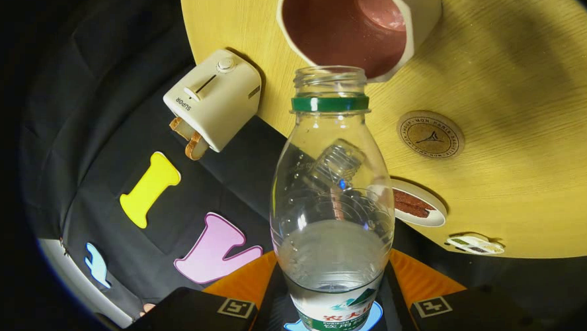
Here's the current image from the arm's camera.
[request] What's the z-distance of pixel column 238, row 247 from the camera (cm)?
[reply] 62 centimetres, roughly.
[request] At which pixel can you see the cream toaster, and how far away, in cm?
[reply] column 214, row 98, 34 centimetres
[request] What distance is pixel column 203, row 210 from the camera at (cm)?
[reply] The camera is 65 centimetres from pixel column 203, row 210.
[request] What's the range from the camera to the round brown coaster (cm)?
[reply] 24 centimetres from the camera.
